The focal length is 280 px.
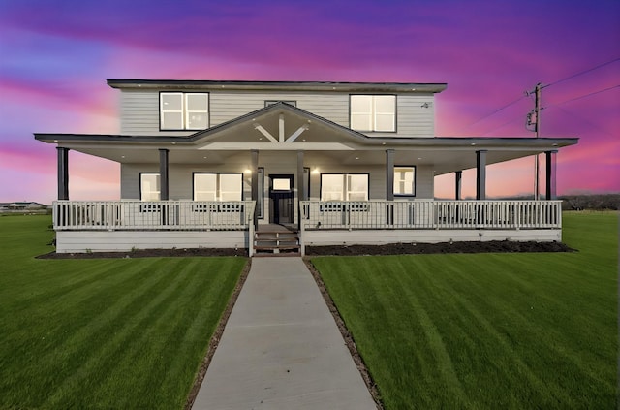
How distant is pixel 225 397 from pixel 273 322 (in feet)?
5.82

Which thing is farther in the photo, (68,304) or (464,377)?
(68,304)

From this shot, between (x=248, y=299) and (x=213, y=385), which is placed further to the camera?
(x=248, y=299)

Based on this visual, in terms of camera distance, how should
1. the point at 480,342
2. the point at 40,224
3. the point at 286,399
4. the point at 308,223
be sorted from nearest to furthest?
1. the point at 286,399
2. the point at 480,342
3. the point at 308,223
4. the point at 40,224

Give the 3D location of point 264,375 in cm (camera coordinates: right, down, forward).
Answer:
(-54, 203, 332)

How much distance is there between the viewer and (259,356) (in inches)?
147

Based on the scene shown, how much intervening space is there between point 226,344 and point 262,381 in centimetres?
102

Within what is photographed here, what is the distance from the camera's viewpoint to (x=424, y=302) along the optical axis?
5.38m

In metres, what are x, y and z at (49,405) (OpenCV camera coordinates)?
(-2.63, 2.03, 2.82)

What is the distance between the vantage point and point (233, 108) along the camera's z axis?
14.1m

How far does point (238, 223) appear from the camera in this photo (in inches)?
409

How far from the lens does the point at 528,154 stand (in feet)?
42.9

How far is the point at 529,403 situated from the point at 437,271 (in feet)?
15.2

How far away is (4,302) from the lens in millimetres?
5422

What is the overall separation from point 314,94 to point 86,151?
10.6m

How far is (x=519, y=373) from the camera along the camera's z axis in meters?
3.33

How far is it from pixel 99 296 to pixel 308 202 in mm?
6662

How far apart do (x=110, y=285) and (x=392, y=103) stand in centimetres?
1409

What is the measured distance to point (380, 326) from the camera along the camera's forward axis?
4480mm

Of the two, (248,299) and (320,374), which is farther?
(248,299)

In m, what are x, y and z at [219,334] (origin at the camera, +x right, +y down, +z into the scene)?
(-1.41, 2.02, 4.33)

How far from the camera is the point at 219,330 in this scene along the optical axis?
447 centimetres

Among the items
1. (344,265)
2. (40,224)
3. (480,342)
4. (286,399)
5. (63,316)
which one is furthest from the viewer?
(40,224)
